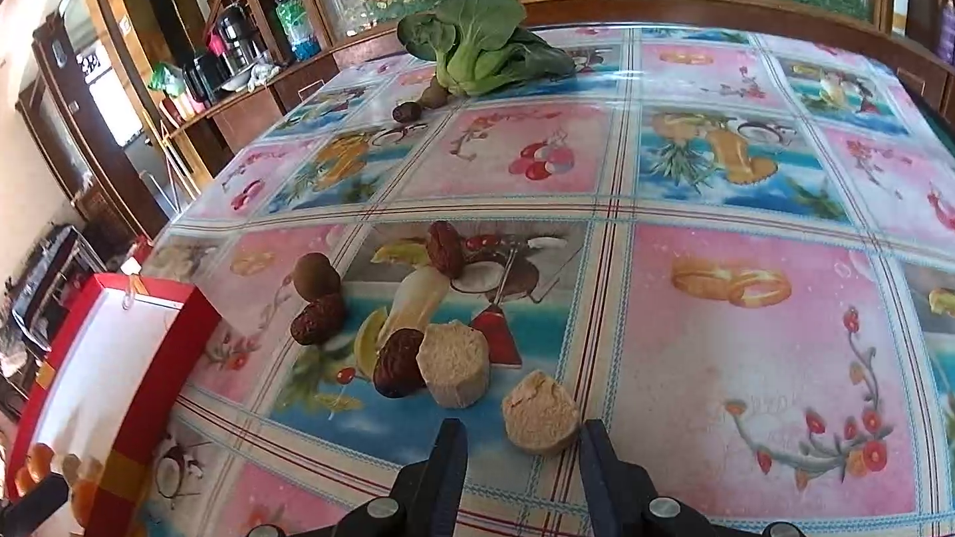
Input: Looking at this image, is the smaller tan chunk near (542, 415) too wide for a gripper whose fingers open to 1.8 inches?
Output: no
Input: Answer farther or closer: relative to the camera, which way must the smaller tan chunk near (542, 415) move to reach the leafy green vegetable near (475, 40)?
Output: farther
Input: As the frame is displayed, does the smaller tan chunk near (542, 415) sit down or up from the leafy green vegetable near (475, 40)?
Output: down
